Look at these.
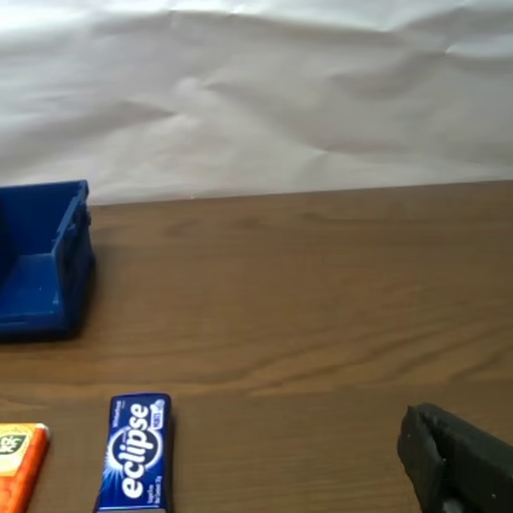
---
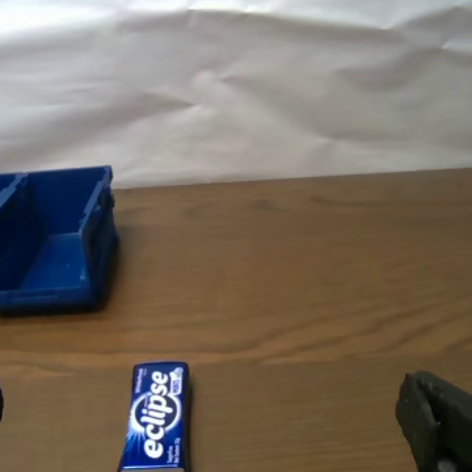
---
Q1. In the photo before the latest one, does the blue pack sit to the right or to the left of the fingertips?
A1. Left

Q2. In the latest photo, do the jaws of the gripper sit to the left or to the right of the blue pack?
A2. Right

